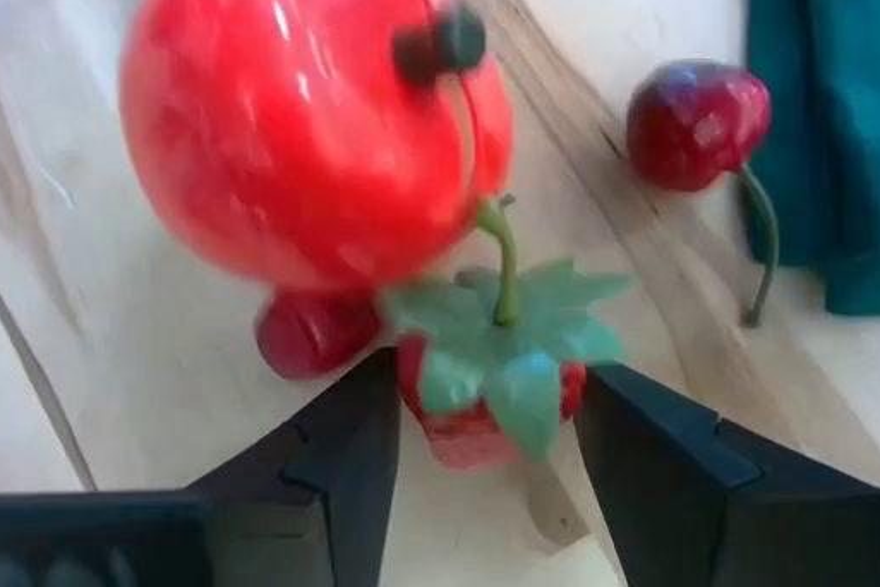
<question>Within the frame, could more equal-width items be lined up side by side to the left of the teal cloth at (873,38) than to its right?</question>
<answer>Yes.</answer>
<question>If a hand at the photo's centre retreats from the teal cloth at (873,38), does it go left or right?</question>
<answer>Left.</answer>
